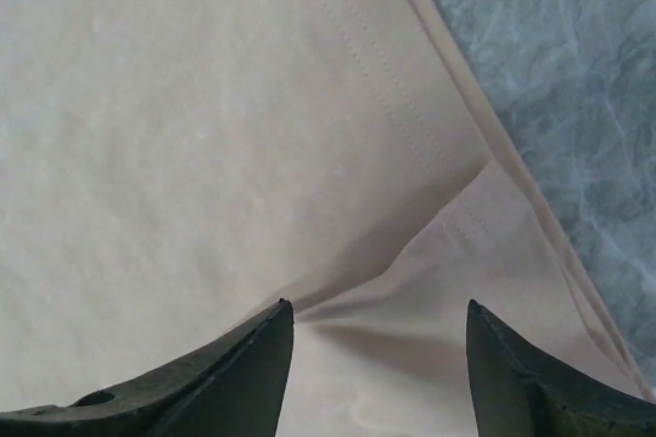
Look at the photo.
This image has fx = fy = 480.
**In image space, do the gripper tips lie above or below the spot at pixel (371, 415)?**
above

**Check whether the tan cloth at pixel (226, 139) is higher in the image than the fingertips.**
yes

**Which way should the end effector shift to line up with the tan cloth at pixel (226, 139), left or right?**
left

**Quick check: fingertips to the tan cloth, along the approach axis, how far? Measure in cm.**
5.2

